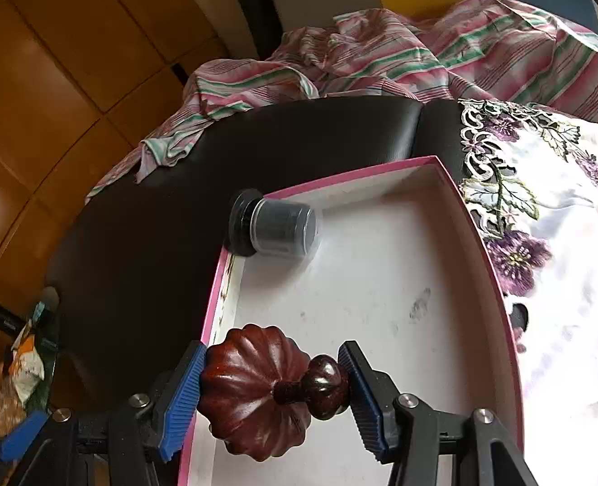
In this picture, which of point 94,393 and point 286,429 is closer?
point 286,429

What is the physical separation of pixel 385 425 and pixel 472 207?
0.643ft

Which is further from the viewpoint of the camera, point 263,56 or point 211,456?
point 263,56

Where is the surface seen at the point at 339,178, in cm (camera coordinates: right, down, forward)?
(3.5, -5.4, 23.0)

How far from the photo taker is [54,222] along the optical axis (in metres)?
0.657

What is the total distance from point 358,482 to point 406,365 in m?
0.076

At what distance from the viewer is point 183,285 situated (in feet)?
0.895

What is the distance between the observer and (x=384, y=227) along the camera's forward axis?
0.705 ft

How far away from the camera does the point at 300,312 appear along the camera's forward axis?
0.643ft

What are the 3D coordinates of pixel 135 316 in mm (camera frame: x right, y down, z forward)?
(-190, 83, 274)

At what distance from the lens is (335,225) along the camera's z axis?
23.5cm

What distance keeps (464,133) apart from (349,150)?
0.456ft

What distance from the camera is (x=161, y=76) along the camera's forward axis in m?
0.919

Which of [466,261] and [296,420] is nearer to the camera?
[296,420]

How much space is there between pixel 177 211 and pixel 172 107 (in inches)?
35.54

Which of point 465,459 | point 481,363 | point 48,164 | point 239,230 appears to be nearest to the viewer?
point 465,459

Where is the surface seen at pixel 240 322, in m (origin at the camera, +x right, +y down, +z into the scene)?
(-0.045, 0.062, 0.208)

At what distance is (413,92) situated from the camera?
0.427 meters

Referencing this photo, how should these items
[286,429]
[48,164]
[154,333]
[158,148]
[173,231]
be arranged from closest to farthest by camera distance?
[286,429] → [154,333] → [173,231] → [158,148] → [48,164]

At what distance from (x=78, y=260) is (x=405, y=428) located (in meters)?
0.637

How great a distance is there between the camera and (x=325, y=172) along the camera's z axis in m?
0.302

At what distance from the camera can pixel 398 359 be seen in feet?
0.493

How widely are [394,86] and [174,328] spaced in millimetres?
490
